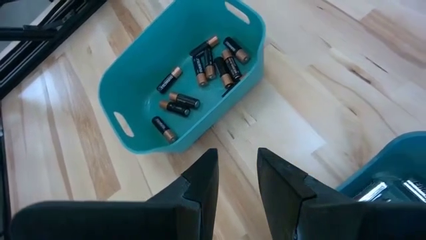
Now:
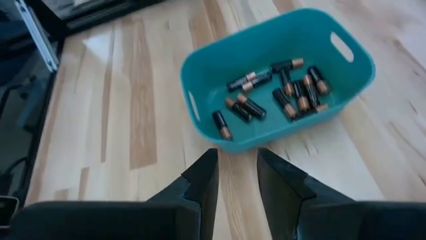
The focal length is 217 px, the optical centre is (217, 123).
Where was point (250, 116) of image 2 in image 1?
[186, 110]
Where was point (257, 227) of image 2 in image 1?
[223, 211]
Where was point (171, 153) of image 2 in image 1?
[129, 173]
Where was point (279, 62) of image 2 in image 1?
[197, 47]
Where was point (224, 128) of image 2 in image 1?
[166, 131]
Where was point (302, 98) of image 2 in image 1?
[223, 75]
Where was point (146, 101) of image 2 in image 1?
[93, 132]
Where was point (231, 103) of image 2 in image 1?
[165, 105]
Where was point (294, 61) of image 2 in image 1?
[209, 41]
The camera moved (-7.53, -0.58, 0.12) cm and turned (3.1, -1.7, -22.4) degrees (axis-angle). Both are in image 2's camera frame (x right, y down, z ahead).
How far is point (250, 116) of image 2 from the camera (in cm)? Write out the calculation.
Match in image 1: (186, 110)
Lens distortion: small
Without the rotation = (186, 110) rotated by (-3.1, 1.7, 22.4) degrees = (197, 112)
Parallax in x = 197 - 250 = -53 px
Pixels from centre = 197 - 217 = -20 px
Depth = (focal length * move right - pixels from centre * move ahead) / parallax = (217 * (-7.53) - (-20) * 0.12) / (-53) = (-1634.01 - (-2.4)) / (-53) = -1631.61 / (-53) = 30.8 cm
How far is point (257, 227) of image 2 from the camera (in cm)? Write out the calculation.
Match in image 1: (223, 211)
Lens distortion: small
Without the rotation = (223, 211) rotated by (-3.1, 1.7, 22.4) degrees = (192, 221)
Parallax in x = 192 - 257 = -65 px
Pixels from centre = 192 - 217 = -25 px
Depth = (focal length * move right - pixels from centre * move ahead) / parallax = (217 * (-7.53) - (-25) * 0.12) / (-65) = (-1634.01 - (-3)) / (-65) = -1631.01 / (-65) = 25.1 cm
